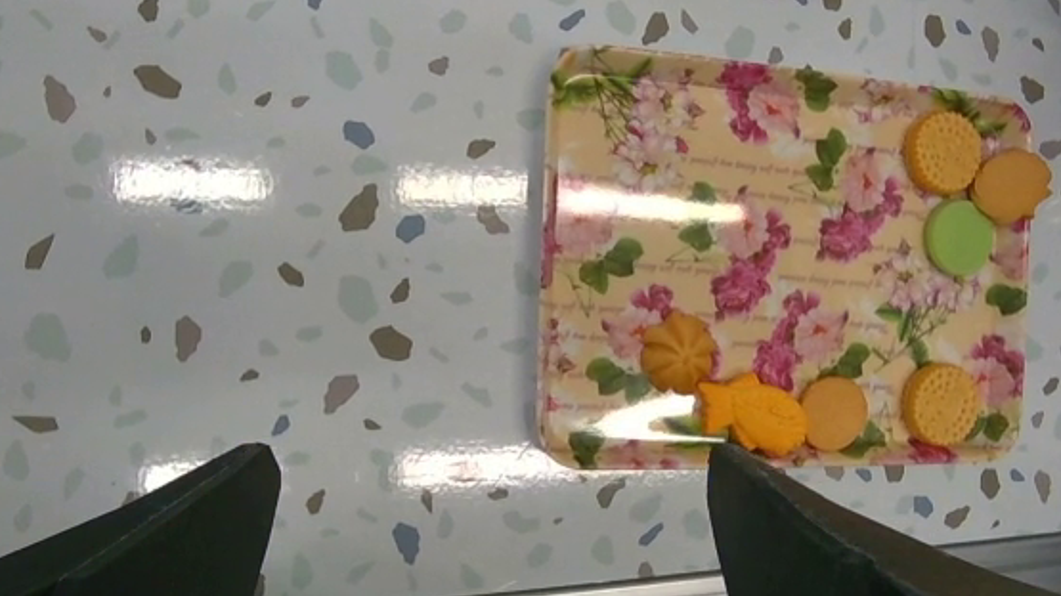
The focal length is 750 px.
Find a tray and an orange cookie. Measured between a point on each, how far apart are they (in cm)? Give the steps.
Tray: pixel (740, 195), depth ≈ 40.2 cm
Orange cookie: pixel (834, 400), depth ≈ 41.1 cm
Offset in the image plane ≈ 12.4 cm
Depth offset = 41.1 − 40.2 = 0.9 cm
Straight-line distance = √(offset in the image plane² + depth offset²) = √(12.4² + 0.9²) = 12.4 cm
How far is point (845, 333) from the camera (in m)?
0.42
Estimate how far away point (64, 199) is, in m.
0.33
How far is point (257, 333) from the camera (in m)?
0.35
